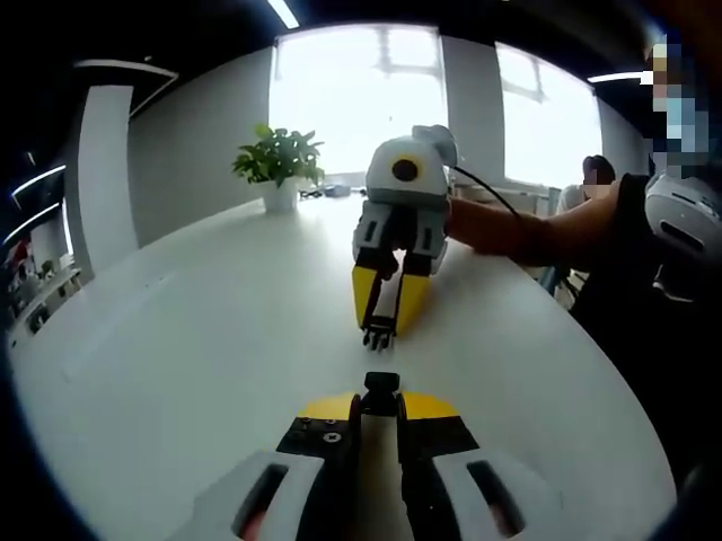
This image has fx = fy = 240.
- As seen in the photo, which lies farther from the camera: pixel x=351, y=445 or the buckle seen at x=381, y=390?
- the buckle seen at x=381, y=390
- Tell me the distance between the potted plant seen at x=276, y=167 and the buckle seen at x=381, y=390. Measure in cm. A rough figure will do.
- 82 centimeters
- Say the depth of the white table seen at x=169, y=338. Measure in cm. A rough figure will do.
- 18 centimeters
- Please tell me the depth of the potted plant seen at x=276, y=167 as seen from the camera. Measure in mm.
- 713 millimeters
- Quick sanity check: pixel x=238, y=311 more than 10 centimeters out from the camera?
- yes
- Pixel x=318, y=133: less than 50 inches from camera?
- no
